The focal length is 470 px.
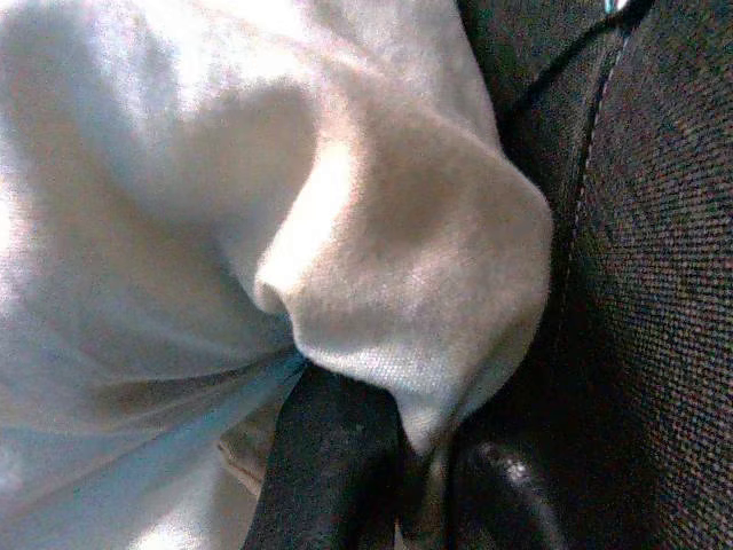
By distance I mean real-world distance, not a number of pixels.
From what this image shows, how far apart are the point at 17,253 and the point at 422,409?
0.176ft

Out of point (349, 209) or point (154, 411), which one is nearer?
point (349, 209)

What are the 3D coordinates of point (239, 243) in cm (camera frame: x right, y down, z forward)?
(-1.6, -0.3, 6.1)

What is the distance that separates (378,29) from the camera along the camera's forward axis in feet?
0.232

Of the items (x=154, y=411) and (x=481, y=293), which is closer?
(x=481, y=293)

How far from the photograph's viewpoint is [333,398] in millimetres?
62

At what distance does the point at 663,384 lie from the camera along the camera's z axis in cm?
6.7

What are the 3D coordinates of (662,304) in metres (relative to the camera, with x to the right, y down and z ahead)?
(0.042, 0.005, 0.067)

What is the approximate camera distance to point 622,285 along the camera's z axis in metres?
0.070

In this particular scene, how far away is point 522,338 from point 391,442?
2.4 centimetres

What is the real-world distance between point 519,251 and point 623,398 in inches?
1.18

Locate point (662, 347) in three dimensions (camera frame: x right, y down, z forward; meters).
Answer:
(0.043, 0.011, 0.067)

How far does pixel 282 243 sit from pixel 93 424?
0.053 metres

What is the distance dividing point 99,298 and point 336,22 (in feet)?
0.160

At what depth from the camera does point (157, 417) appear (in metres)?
0.087

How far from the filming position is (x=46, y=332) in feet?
0.208

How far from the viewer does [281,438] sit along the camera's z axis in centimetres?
6.1

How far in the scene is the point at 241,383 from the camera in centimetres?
8.8

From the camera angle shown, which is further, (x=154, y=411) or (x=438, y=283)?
(x=154, y=411)

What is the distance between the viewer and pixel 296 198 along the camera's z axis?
5.7 centimetres
